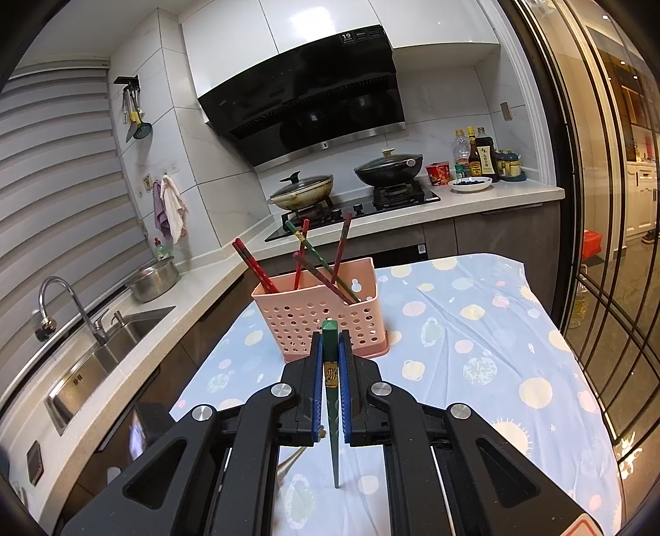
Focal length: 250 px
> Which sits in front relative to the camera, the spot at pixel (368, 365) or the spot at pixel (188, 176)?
the spot at pixel (368, 365)
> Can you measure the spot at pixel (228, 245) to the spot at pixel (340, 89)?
34.3 in
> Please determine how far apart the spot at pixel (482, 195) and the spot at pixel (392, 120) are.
25.0 in
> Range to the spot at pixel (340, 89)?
35.9 in
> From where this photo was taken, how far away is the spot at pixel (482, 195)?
32.1 in
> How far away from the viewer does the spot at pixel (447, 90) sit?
40.4 in
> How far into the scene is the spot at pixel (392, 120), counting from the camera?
43.9 in
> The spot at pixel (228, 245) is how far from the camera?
42.6 in
